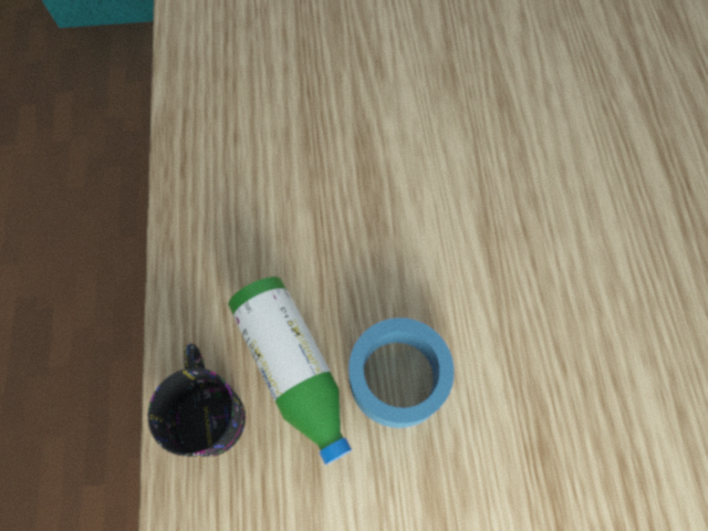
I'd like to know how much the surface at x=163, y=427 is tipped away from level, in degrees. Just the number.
88

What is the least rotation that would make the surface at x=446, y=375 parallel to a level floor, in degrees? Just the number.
1

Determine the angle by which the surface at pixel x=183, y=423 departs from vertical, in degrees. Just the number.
90

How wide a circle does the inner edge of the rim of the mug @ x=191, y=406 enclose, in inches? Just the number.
3

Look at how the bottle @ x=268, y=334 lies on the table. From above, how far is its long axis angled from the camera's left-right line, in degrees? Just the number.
61

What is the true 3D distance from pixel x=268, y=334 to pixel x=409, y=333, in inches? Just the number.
6

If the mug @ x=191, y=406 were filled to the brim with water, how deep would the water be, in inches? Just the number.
3

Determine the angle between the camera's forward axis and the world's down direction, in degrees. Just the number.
21

